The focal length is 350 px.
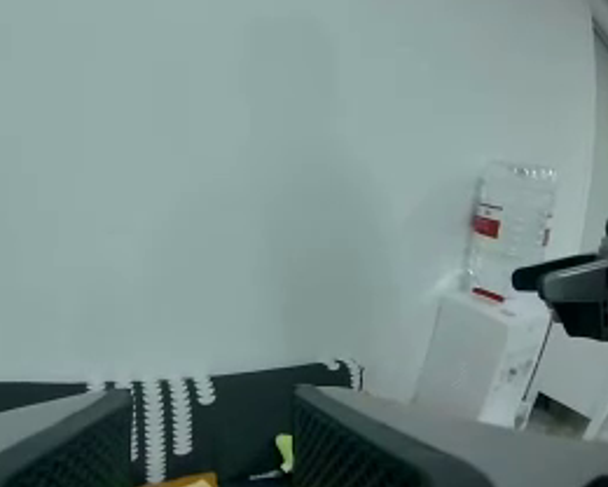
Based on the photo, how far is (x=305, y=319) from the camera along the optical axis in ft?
3.317

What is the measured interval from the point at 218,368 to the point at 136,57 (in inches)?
31.56

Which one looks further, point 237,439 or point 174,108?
point 237,439

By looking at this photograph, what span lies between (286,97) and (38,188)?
62.5 cm

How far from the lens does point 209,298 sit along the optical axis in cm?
84.8

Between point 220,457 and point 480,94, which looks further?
point 480,94

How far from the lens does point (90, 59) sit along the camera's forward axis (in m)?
0.591

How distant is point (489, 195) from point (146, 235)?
1.123m

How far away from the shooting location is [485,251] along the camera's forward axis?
1.221 m

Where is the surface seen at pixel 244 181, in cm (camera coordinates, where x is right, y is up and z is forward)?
(-14.0, 14.9, 83.1)

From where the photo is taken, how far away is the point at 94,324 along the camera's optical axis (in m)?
0.712

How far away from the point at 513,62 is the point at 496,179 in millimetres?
567

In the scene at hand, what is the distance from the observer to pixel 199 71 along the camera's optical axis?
2.366 feet

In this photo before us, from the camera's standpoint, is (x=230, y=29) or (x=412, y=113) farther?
(x=412, y=113)

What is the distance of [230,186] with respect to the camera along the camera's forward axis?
81.6cm

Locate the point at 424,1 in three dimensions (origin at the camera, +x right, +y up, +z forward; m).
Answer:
(0.434, 0.774, 1.031)

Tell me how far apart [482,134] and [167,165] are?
3.734 feet

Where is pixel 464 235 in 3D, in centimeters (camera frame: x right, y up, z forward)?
(58.9, 2.4, 130.8)

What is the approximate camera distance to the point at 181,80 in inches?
27.70

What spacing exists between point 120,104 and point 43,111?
0.551 ft

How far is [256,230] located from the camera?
87.4 centimetres

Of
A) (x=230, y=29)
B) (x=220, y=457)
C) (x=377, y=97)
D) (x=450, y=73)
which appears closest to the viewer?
(x=230, y=29)

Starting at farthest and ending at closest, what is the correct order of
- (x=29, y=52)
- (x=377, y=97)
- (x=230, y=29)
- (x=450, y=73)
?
(x=450, y=73) > (x=377, y=97) > (x=230, y=29) > (x=29, y=52)
